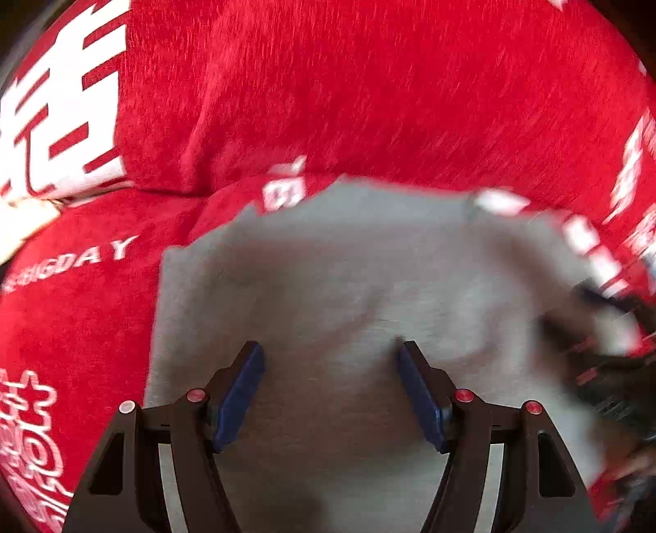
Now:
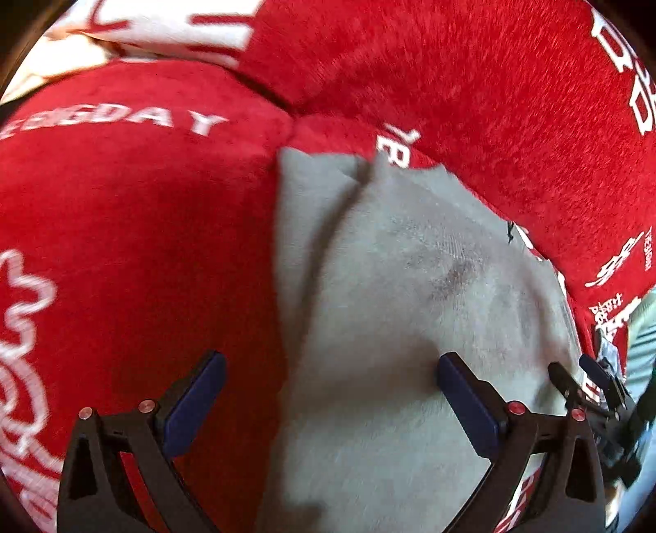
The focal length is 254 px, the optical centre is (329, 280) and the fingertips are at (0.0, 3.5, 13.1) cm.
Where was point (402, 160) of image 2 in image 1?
[294, 195]
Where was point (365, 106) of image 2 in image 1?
[237, 165]
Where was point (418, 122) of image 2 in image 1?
[291, 149]
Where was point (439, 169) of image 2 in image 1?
[339, 182]
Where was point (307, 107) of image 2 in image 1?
[203, 189]
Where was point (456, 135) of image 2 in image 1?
[333, 139]
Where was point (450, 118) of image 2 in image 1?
[313, 128]
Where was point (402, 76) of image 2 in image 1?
[239, 121]
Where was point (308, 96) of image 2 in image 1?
[191, 182]
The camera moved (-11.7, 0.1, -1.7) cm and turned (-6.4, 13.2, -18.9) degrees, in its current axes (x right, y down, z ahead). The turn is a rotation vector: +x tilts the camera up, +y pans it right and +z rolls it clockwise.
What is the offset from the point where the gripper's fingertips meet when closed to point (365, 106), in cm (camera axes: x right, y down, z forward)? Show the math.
Match in image 1: (237, 165)
Lens distortion: too large to triangulate
Depth by eye ≈ 18.7 cm
Right of the camera ≈ 3.2 cm
Down from the camera ≈ -15.5 cm
From the fingertips = (right, down, depth) − fingertips = (3.2, -15.5, 18.7) − (0.0, 3.5, 13.1) = (3.2, -19.0, 5.6) cm
Would the fingertips close on that exact spot? no
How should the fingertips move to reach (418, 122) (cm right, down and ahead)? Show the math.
Match in image 1: (291, 149)
Lens distortion: too large to triangulate
Depth by eye ≈ 18.9 cm
Right of the camera ≈ 8.1 cm
Down from the camera ≈ -14.4 cm
From the fingertips = (right, down, depth) − fingertips = (8.1, -14.4, 18.9) − (0.0, 3.5, 13.1) = (8.1, -17.9, 5.8) cm
Would the fingertips close on that exact spot? no
